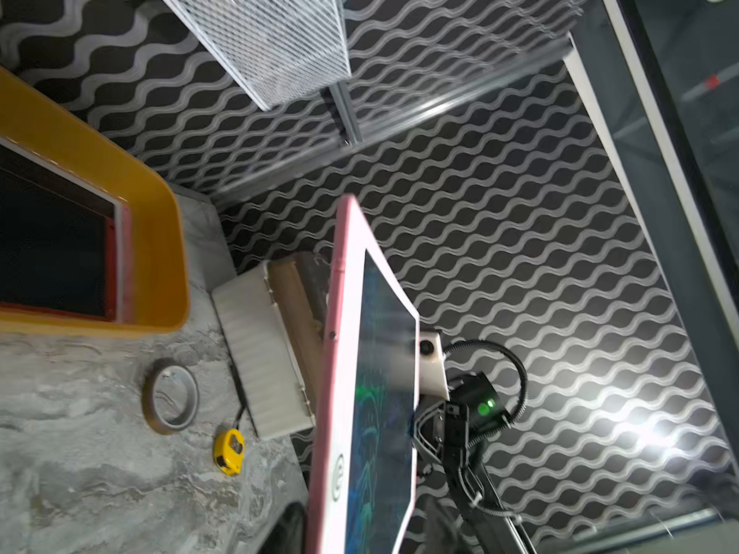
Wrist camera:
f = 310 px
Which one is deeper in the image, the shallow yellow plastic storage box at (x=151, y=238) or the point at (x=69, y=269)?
The shallow yellow plastic storage box at (x=151, y=238).

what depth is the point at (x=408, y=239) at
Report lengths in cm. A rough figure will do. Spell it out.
Seventy-six centimetres.

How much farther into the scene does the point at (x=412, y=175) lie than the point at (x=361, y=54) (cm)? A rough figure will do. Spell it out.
Twenty-one centimetres.

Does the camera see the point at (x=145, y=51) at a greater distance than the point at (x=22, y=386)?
Yes.

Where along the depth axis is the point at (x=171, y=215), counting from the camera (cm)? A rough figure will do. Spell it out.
Forty-nine centimetres.

